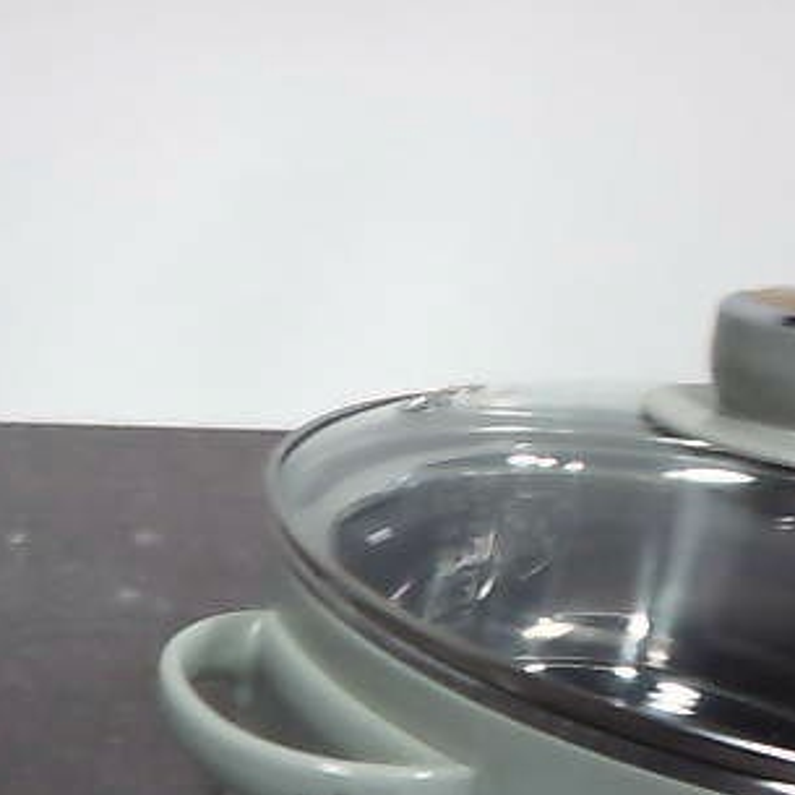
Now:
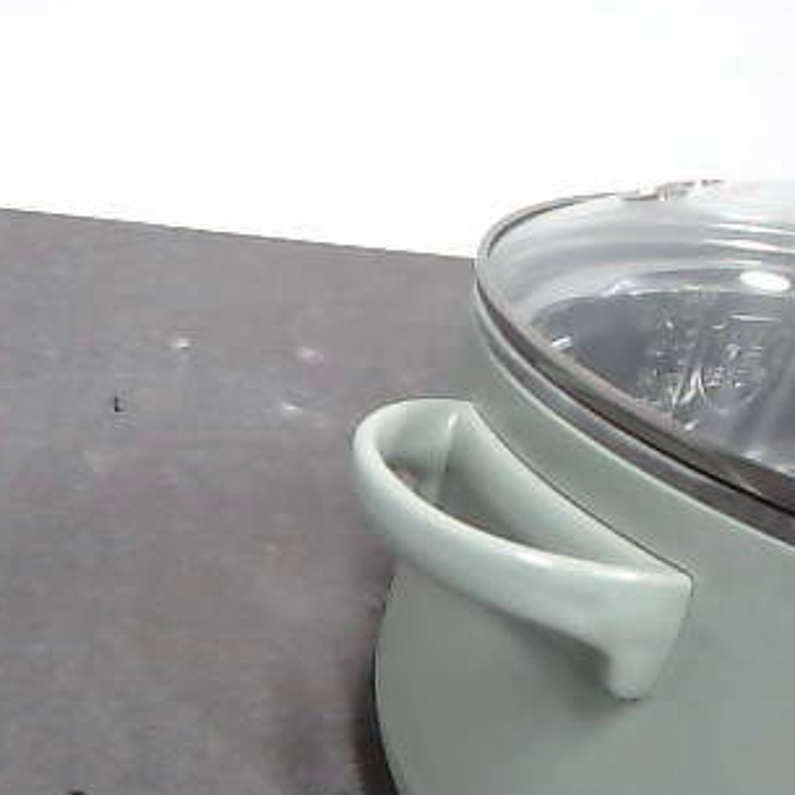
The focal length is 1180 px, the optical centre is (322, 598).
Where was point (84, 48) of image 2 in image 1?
out of view
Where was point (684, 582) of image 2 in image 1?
[467, 774]
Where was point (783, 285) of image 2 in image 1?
[550, 463]
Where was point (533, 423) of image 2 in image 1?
[326, 631]
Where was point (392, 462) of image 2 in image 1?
[200, 675]
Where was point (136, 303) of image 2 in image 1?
out of view
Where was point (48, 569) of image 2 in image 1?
out of view
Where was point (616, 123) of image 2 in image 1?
[415, 303]
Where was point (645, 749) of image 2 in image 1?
out of view
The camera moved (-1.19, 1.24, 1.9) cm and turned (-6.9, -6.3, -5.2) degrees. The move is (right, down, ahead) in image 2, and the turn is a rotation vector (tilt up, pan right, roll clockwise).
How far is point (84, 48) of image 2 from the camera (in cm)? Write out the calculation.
Same point in image 1: out of view, so can't triangulate
Depth ≈ 69.6 cm
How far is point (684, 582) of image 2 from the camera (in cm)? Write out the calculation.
Same point in image 1: (467, 774)
Lens distortion: small
With the camera's turn undone = (467, 774) rotated by (6.9, 6.3, 5.2) degrees = (588, 651)
Parallax in x = 588 - 684 = -96 px
Pixels from centre = 588 - 322 = 266 px
Depth = (focal length * move right - pixels from centre * move ahead) / parallax = (1180 * (-1.19) - 266 * 1.9) / (-96) = (-1404.2 - 505.4) / (-96) = -1909.6 / (-96) = 19.9 cm
